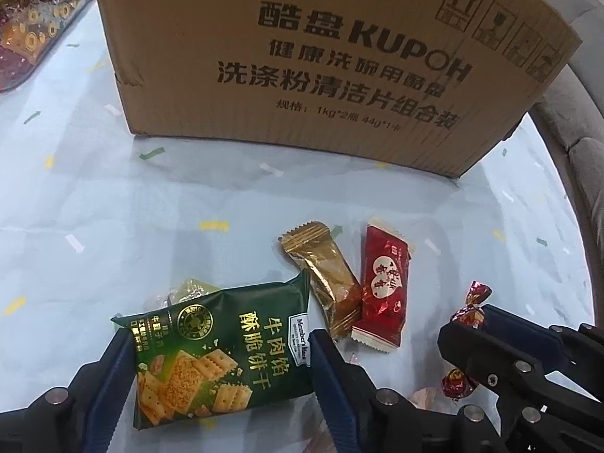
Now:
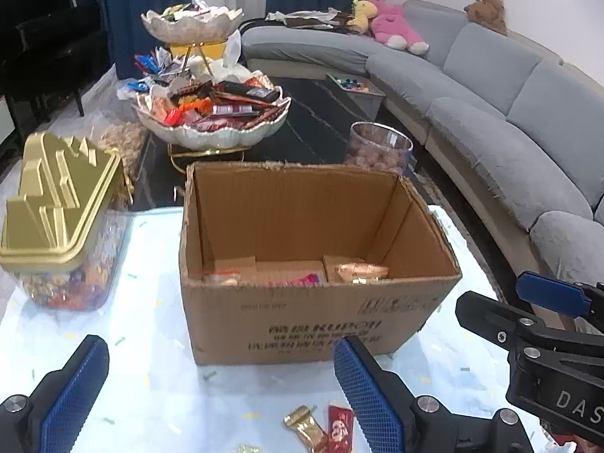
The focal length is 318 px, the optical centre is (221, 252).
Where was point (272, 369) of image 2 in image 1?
[264, 152]
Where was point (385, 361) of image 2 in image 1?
[445, 190]
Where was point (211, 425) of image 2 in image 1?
[137, 238]
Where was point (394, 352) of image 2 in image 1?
[461, 176]
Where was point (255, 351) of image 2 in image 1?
[233, 89]
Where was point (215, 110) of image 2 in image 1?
out of view
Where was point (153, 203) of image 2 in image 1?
out of view
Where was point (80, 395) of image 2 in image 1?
on the gripper
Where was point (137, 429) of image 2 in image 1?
[17, 243]
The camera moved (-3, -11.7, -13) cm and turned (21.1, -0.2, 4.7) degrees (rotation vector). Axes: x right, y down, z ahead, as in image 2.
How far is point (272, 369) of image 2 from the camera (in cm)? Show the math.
Match in image 1: (264, 152)
Lens distortion: too large to triangulate
Depth ≈ 31.9 cm
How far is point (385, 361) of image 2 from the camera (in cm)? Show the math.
Match in image 1: (445, 190)
Lens distortion: too large to triangulate
Depth ≈ 31.4 cm
